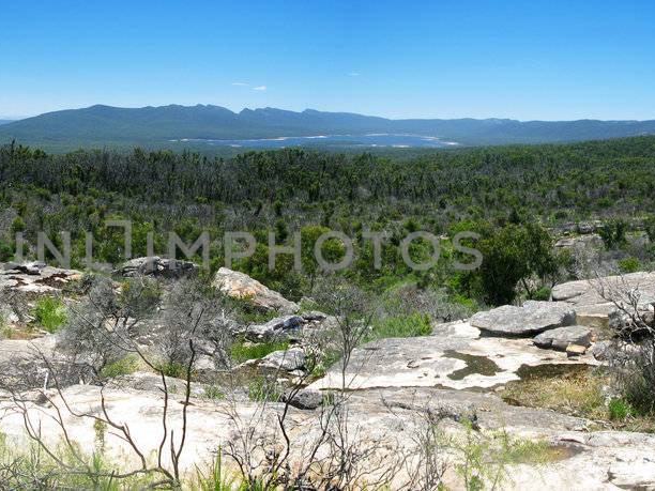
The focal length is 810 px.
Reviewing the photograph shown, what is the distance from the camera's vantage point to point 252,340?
11910 mm

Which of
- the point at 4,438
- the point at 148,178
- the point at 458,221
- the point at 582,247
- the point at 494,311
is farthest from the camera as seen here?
the point at 148,178

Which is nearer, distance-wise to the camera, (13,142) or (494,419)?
(494,419)

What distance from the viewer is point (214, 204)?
1792 inches

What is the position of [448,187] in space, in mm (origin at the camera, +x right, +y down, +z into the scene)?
(7612, -3708, 53412)

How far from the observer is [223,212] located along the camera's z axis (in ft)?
137

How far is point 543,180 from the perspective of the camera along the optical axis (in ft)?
188

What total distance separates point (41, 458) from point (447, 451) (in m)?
2.12

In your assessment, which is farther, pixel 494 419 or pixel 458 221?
pixel 458 221

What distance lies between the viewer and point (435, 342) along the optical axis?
31.8 ft

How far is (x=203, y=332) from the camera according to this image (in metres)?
10.1

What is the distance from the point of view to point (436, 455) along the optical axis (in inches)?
155

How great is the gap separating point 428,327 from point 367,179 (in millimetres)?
46962

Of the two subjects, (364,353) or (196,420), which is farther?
(364,353)

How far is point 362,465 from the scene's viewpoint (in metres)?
3.99

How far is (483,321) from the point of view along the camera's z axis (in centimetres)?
1101

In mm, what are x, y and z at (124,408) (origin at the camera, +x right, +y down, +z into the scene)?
(-1309, 1047, 5103)

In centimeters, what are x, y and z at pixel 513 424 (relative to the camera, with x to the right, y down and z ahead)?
(125, 123, 576)

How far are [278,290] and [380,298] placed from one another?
4.90 metres

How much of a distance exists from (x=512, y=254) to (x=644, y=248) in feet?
35.1

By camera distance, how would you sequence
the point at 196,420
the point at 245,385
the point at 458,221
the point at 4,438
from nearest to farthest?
the point at 4,438 → the point at 196,420 → the point at 245,385 → the point at 458,221

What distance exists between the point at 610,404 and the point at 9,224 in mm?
24646

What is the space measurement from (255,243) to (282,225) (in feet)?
24.8
